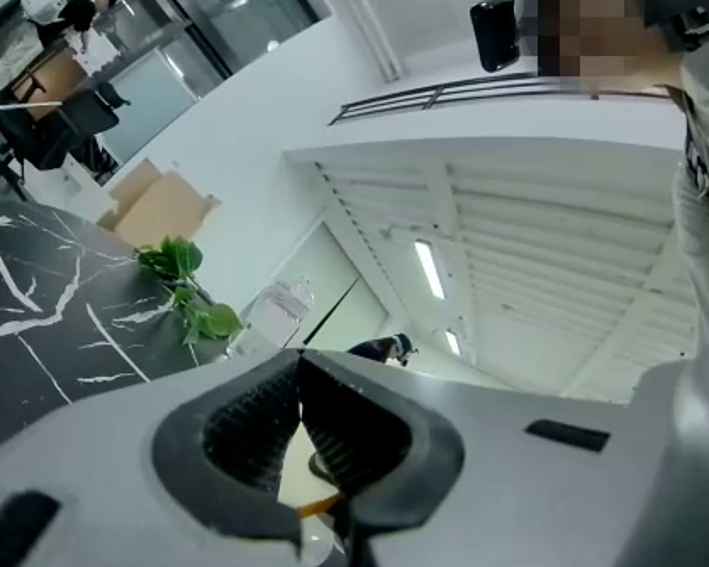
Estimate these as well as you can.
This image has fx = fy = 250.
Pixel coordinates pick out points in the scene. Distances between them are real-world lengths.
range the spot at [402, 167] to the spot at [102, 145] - 326 centimetres
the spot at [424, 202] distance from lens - 276 centimetres
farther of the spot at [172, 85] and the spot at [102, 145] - the spot at [172, 85]
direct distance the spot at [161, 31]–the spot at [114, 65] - 73 centimetres
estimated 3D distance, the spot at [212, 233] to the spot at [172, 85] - 191 centimetres
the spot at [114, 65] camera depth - 134 centimetres
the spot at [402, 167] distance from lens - 252 centimetres
